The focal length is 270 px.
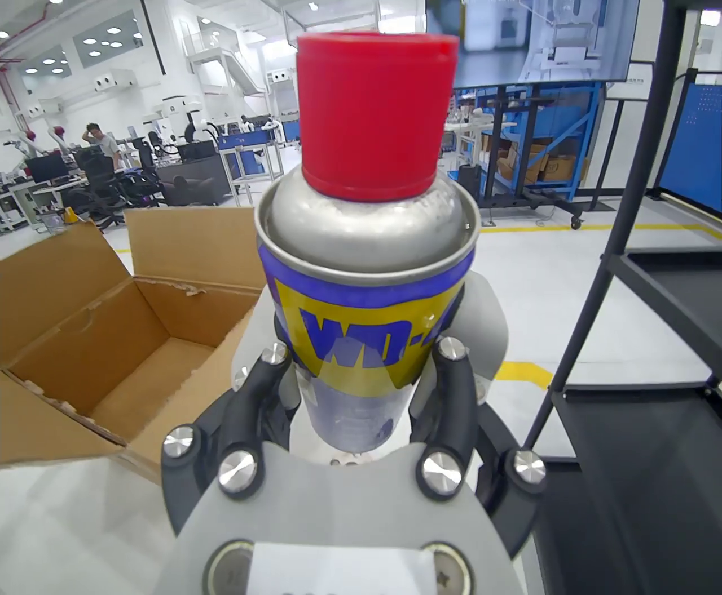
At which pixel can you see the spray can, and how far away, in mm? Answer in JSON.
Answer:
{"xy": [362, 271], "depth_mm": 63}

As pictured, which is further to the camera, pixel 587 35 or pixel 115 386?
pixel 587 35

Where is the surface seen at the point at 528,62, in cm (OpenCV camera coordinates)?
(120.9, -148.6, 163.2)

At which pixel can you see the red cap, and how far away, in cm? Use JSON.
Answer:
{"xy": [371, 112], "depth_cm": 5.1}

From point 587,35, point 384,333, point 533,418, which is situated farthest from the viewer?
point 587,35

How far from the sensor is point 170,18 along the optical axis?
13.562 feet

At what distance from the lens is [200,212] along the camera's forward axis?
40.6 cm

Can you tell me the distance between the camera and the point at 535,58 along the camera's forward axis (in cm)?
160.8

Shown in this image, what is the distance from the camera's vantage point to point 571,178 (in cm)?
240.3

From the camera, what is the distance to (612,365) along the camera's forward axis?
40.26 inches

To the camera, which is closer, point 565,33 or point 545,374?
point 545,374

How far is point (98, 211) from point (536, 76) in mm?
5273

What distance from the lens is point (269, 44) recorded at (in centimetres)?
476.9

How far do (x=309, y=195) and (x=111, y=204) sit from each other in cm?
524.0

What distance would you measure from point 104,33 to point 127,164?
2.773 metres

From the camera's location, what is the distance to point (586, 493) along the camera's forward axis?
65.0cm

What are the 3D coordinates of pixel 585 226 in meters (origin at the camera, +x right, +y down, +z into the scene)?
(1.978, -0.501, 2.089)

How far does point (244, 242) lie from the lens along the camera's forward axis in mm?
389

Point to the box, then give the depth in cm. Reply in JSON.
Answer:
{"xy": [111, 348], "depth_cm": 47.4}

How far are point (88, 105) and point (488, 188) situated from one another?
7.155 m
